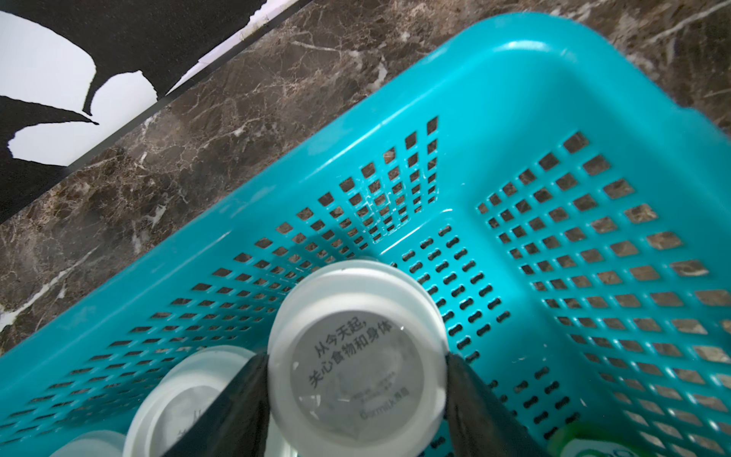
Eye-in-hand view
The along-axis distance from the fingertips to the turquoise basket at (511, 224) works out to 7 centimeters.
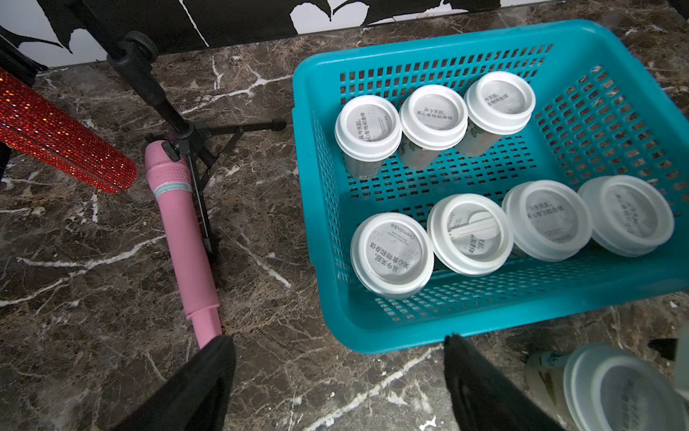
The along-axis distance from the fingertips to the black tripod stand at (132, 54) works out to 15 centimeters.
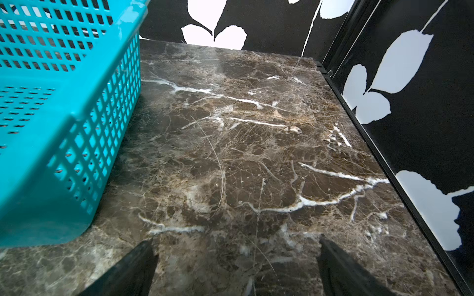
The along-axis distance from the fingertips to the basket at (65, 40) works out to 17 centimeters.
